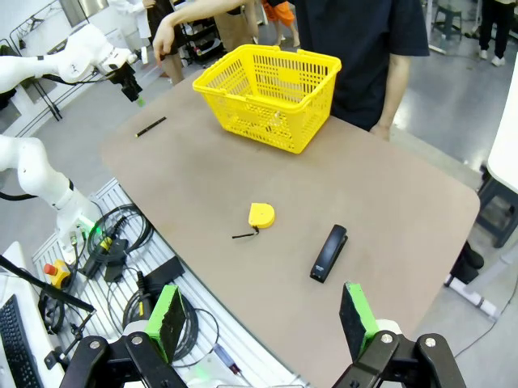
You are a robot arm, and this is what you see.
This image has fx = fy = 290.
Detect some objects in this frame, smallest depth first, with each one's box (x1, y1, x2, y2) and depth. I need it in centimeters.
1. black stapler: [310, 225, 348, 283], 57.1 cm
2. red emergency stop button: [44, 264, 57, 276], 78.6 cm
3. yellow plastic basket: [193, 44, 342, 154], 93.6 cm
4. gray stool: [476, 177, 518, 248], 122.4 cm
5. gray stool: [432, 4, 462, 40], 257.6 cm

